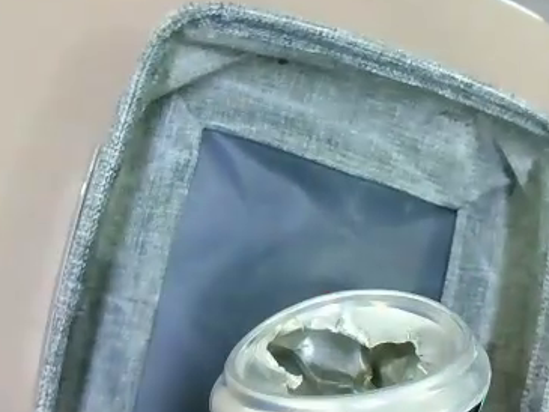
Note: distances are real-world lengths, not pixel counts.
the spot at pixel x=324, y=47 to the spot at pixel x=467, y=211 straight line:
0.133 m
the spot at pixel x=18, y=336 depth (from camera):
0.272 m
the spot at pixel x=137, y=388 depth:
0.266 m
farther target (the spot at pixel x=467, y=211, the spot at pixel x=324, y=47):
the spot at pixel x=467, y=211
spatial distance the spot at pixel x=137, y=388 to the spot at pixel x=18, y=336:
0.074 m
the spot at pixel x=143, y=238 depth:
0.278 m
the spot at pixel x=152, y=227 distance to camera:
0.280 m
